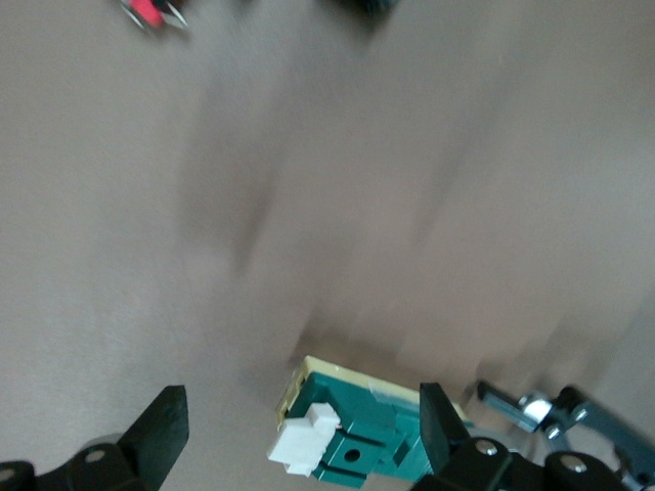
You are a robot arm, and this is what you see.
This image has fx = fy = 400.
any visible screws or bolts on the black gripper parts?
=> Yes, there are silver fastener heads on them.
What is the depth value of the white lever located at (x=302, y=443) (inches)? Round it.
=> 7 inches.
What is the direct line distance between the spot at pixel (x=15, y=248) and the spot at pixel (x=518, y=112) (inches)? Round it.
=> 10 inches.
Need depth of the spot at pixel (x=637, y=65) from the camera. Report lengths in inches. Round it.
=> 9 inches.
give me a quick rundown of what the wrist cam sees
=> Mostly a plain greyish-beige surface with soft shadows across it. A teal and cream block with a white piece sticking out sits at the bottom, near black gripper parts on both sides. A red item with shiny metal bits and a dark object are cut off at the top edge.
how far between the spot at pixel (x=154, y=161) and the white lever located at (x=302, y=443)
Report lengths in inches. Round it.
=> 6 inches.
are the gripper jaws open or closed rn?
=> They're open, with a wide gap between them.
